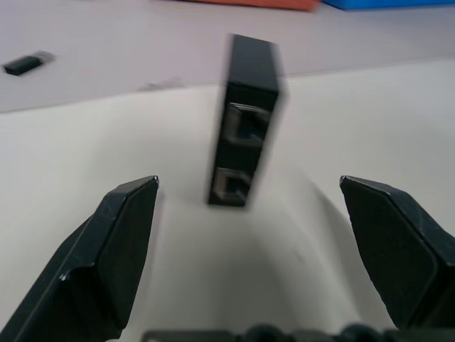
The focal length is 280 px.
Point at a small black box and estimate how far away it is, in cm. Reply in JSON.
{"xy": [252, 88], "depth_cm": 7.9}
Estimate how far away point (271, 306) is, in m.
0.088
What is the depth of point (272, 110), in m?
0.083
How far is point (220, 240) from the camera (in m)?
0.103
